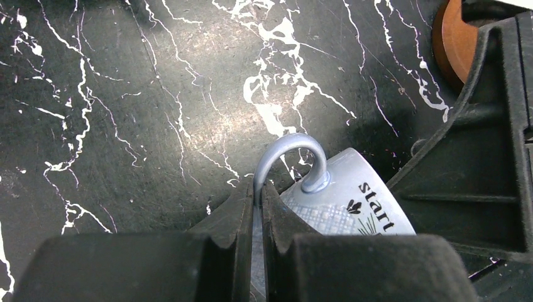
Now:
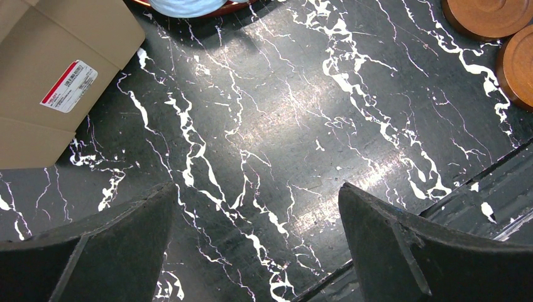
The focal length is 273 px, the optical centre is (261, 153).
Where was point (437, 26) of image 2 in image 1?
[422, 65]
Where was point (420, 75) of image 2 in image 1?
[387, 131]
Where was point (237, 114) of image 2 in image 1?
[76, 137]
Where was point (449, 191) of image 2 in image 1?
out of view
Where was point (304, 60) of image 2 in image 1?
[216, 69]
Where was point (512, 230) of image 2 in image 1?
out of view
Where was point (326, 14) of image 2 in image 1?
[267, 6]
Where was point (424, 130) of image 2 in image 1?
hidden
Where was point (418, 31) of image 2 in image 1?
[396, 67]
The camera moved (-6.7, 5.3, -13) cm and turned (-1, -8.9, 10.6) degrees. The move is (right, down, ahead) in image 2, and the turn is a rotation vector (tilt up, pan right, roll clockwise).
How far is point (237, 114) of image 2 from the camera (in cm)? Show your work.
Match in image 1: (76, 137)
Lens distortion: small
Without the rotation = (76, 137) rotated by (1, 8.9, -10.6) degrees = (132, 162)
Parallax in x = 132 - 237 = -105 px
Pixels from centre = 132 - 261 = -129 px
Depth = (focal length * move right - pixels from centre * move ahead) / parallax = (273 * (-6.7) - (-129) * (-13)) / (-105) = (-1829.1 - 1677) / (-105) = -3506.1 / (-105) = 33.4 cm
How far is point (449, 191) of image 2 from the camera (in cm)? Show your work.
Match in image 1: out of view, so can't triangulate
Depth by eye: about 32.0 cm
